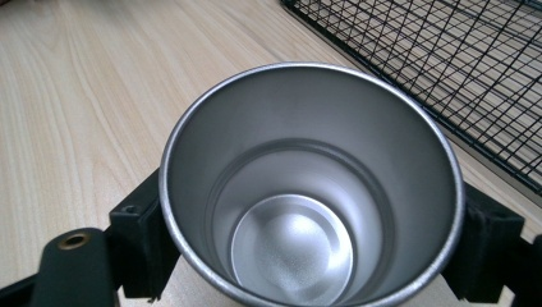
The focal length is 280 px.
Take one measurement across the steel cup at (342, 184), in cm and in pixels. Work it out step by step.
Real size ≈ 7.3 cm
Edge pixels: (159, 184), (462, 184)
Size in the image = 462 - 159 = 303 px
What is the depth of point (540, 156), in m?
0.170
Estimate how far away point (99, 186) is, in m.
0.165
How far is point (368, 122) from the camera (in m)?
0.091
